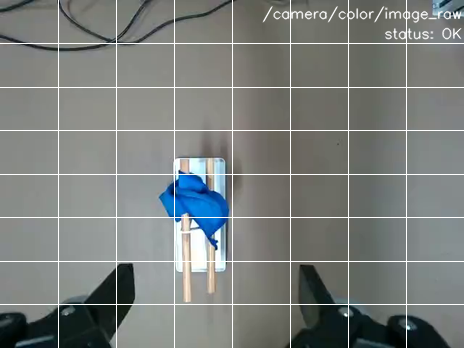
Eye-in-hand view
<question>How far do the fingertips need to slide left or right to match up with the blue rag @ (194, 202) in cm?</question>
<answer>Left 5.7 cm</answer>
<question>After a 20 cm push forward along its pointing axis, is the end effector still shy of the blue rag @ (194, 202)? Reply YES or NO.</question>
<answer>YES</answer>
